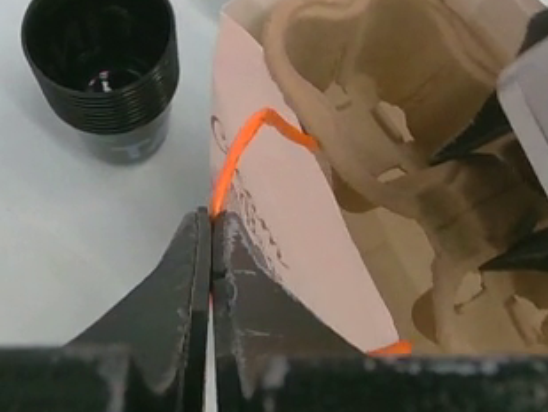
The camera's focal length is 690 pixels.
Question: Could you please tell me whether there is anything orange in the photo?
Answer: Yes, there is a thin orange strip or cord in view.

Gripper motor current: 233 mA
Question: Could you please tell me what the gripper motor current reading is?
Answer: The gripper motor current reading is 233 mA.

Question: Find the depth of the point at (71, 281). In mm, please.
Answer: It's 485 millimetres away.

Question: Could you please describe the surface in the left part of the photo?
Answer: It is a plain, pale surface that looks white or light grey.

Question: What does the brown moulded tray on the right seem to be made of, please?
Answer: Moulded cardboard or paper pulp

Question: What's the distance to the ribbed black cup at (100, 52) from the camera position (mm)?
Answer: About 451 millimetres from the camera.

